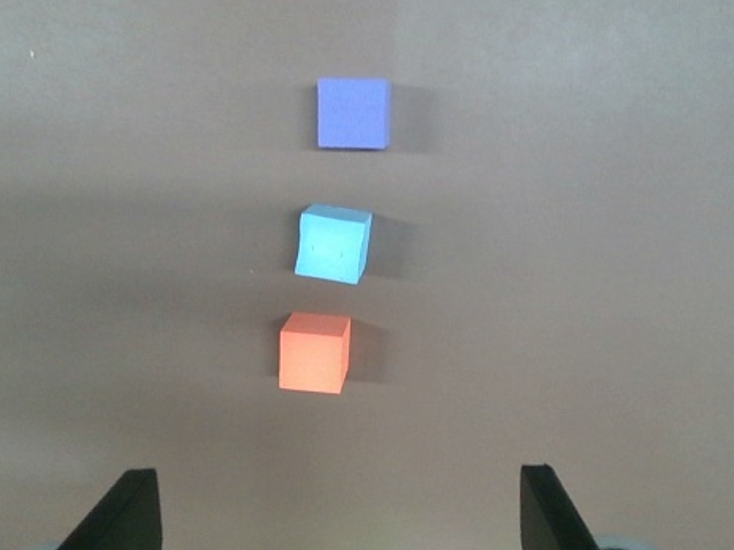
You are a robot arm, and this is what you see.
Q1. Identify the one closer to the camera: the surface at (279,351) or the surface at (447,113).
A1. the surface at (447,113)

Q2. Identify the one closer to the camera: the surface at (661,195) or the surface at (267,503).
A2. the surface at (661,195)

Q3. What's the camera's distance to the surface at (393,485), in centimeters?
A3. 70.0 cm

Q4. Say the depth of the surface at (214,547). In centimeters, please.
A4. 75.4 cm

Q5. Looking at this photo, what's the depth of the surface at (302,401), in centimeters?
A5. 68.7 cm

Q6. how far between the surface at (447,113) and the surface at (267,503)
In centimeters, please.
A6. 48.7 cm

